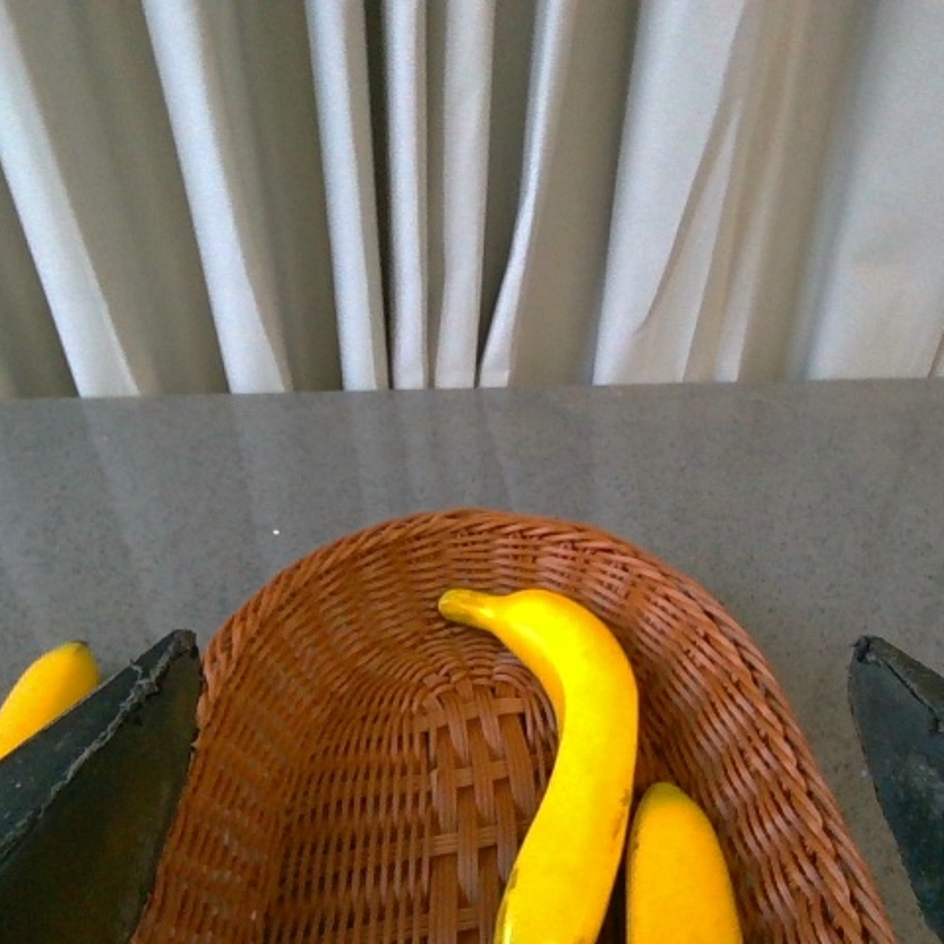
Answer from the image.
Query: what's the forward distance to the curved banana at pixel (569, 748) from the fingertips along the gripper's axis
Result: 5.2 inches
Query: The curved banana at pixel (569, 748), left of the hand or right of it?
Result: right
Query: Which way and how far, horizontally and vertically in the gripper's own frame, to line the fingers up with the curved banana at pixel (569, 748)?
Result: right: 1.3 inches, down: 6.7 inches
